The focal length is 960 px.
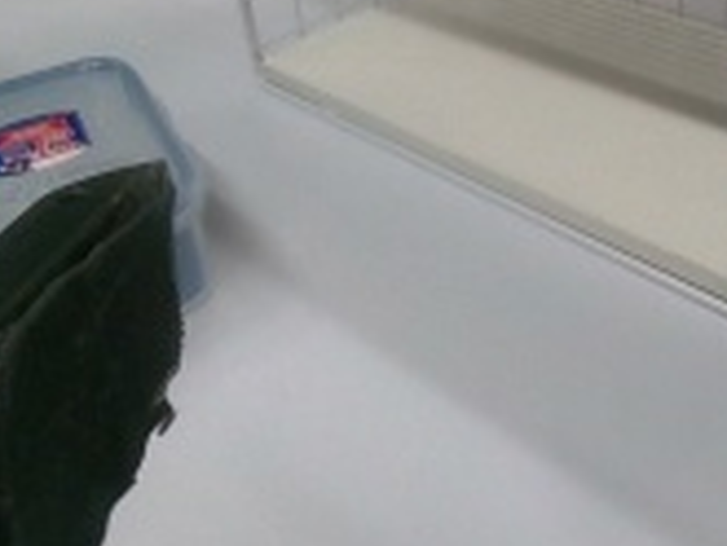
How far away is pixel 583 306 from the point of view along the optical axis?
318mm

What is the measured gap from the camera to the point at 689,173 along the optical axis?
34.5 centimetres

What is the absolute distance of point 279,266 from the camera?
0.356 m

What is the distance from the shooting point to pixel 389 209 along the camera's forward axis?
375 mm

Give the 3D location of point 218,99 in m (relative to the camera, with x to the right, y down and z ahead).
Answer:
(-0.069, -0.084, 0.462)

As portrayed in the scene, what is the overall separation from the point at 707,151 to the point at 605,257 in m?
0.063

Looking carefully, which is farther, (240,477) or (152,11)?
(152,11)

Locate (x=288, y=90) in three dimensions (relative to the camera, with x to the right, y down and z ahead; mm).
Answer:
(-34, -86, 446)

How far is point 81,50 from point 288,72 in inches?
5.69

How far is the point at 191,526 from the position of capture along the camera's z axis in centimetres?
27.4

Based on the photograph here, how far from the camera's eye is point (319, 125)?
43.1 cm

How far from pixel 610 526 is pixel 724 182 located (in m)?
0.145

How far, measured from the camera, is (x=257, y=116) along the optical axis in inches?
17.50

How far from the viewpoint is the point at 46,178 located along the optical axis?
0.326m

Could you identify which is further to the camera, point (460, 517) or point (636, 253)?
point (636, 253)

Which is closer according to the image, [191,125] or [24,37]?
[191,125]

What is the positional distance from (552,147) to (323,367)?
0.130m
